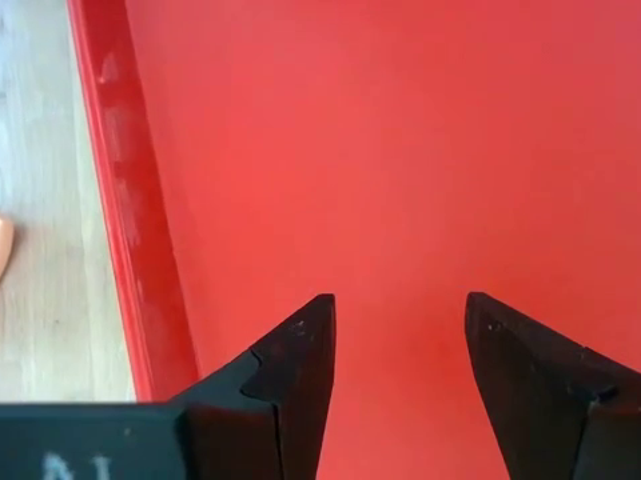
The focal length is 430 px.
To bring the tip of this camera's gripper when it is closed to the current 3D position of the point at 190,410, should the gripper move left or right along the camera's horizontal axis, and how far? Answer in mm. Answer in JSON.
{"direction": "left", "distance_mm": 32}

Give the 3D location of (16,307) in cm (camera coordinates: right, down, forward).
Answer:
(-16.9, 3.8, 25.7)

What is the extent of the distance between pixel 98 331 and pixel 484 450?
199 millimetres

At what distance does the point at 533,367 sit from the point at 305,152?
0.523 ft

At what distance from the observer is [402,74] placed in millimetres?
200

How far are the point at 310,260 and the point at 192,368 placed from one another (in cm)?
7.4

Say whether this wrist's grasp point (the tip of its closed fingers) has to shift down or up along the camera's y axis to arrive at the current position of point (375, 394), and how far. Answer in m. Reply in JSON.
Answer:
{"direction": "down", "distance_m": 0.046}

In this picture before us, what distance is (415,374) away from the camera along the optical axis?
181 millimetres

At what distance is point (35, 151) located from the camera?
27.0 centimetres

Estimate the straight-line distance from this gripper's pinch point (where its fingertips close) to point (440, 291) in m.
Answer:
0.08

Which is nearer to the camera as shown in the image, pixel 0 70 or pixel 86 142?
pixel 86 142

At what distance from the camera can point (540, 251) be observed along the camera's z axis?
0.17m

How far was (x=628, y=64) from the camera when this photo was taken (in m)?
0.17

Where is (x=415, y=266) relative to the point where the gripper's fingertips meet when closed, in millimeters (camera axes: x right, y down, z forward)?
(21, -9, 80)

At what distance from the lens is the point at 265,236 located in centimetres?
20.7

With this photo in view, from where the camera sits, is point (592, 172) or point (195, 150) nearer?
point (592, 172)

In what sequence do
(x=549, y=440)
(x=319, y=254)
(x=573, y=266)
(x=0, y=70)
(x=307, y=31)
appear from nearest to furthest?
(x=549, y=440) → (x=573, y=266) → (x=319, y=254) → (x=307, y=31) → (x=0, y=70)

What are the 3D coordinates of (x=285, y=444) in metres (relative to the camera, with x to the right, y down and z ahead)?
(-0.005, 0.031, 0.065)

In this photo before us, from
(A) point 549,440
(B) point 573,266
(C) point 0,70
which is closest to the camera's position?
(A) point 549,440

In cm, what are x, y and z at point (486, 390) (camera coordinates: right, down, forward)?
(3.6, 3.2, 8.9)

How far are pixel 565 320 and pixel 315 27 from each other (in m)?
0.18

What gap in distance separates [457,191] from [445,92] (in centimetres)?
4.6

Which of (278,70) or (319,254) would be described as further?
(278,70)

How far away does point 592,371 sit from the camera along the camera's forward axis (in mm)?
61

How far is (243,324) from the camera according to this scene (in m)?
0.20

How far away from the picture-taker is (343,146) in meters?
0.20

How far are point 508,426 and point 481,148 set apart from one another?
134 mm
